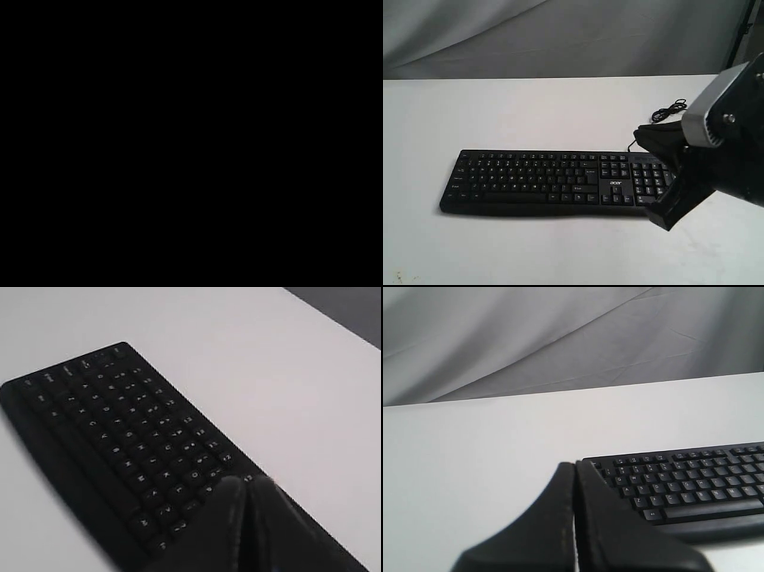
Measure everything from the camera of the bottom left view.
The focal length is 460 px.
How far apart are the jaw tips and the keyboard near 118,443? Roughly is fine. Answer: Around 314 mm
